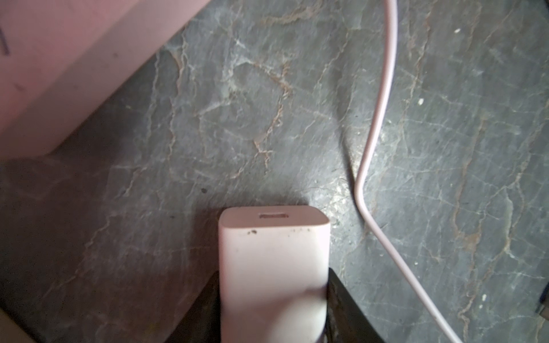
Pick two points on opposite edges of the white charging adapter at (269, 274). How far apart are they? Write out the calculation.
Physical size ≈ 4.3 cm
Edge pixels: (219, 274), (328, 274)
Size in the image = 328 - 219 = 109 px
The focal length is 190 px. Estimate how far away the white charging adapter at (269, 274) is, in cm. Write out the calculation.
Distance from the camera = focal length · physical size / size in the image = 190 · 4.3 / 109 = 7.5 cm
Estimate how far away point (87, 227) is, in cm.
8.7
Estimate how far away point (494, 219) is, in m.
0.12
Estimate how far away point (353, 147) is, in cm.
10.0
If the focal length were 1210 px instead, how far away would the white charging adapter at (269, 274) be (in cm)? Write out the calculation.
Distance from the camera = focal length · physical size / size in the image = 1210 · 4.3 / 109 = 47.7 cm
